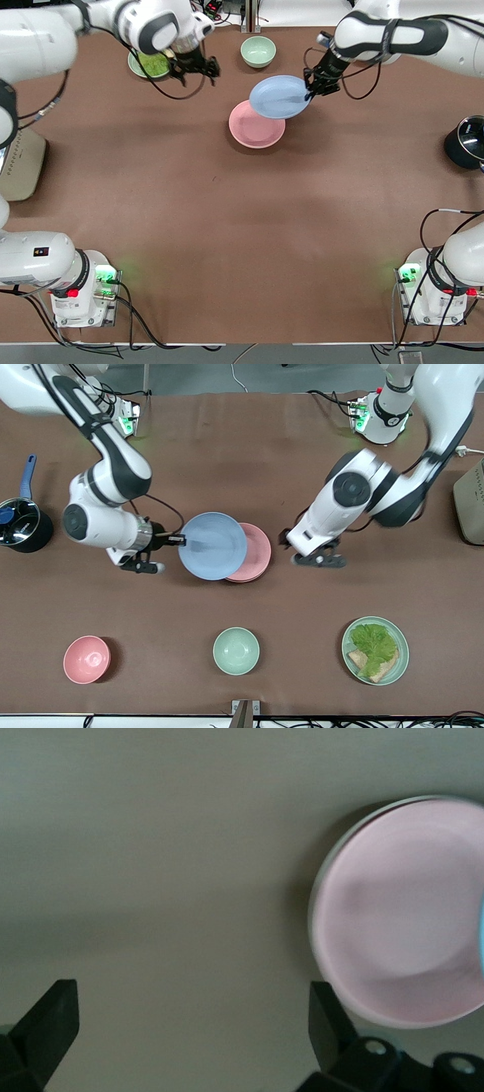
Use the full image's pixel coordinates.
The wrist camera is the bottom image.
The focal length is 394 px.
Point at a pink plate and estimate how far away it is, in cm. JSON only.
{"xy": [407, 913], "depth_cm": 34.7}
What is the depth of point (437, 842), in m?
0.337
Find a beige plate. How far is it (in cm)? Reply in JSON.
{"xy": [314, 905], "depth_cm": 32.5}
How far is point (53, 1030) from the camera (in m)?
0.129
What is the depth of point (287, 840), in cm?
34.7
